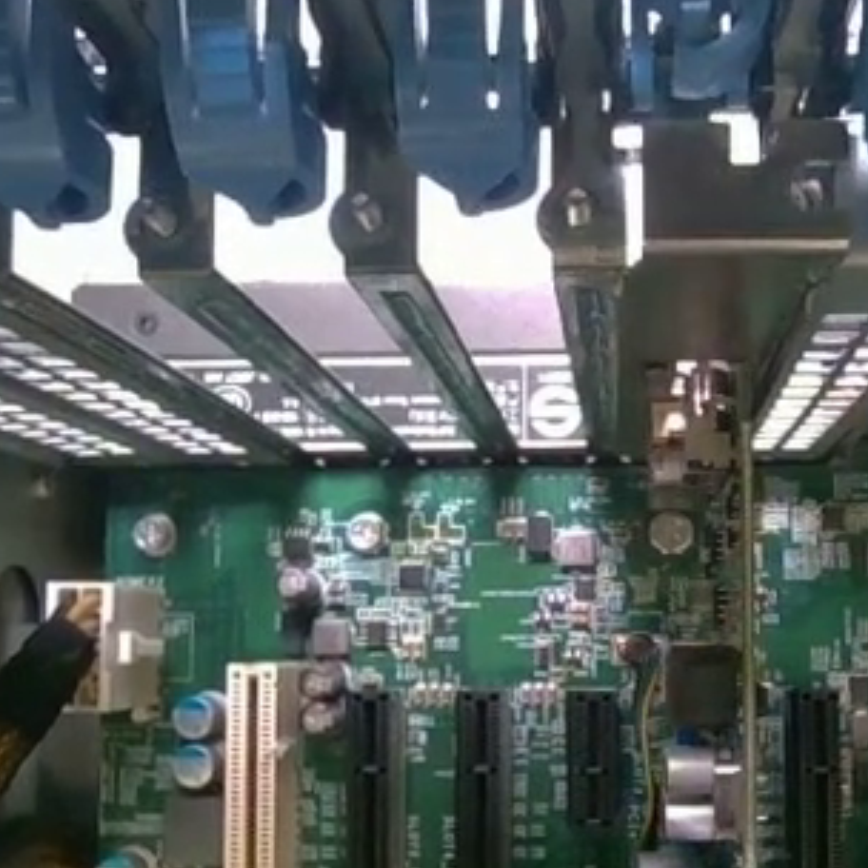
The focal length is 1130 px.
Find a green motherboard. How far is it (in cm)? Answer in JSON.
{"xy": [541, 598], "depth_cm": 21.7}
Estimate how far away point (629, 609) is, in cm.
21.6
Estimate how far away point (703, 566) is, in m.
0.22
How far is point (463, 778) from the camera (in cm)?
21.2
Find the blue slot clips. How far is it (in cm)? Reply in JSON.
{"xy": [238, 98], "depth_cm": 9.4}
